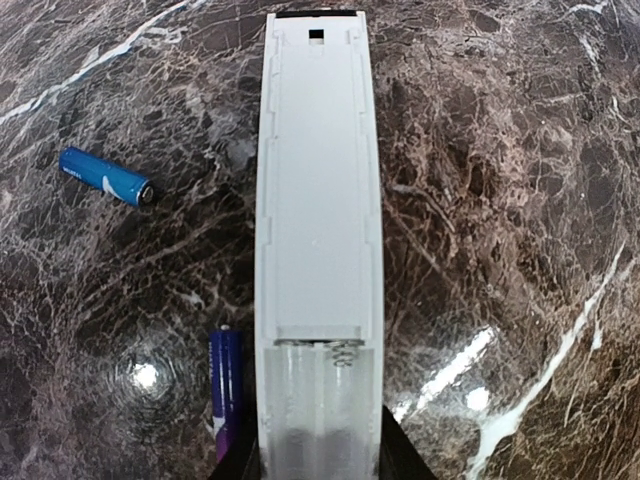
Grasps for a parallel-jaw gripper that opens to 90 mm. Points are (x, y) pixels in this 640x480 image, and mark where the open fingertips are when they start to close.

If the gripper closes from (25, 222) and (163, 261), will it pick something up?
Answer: No

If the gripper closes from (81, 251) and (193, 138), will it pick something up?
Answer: Yes

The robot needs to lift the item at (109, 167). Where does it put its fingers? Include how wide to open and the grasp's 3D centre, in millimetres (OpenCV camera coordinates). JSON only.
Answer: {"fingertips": [[87, 220], [129, 139]], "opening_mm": 33, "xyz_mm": [-73, -22, 107]}

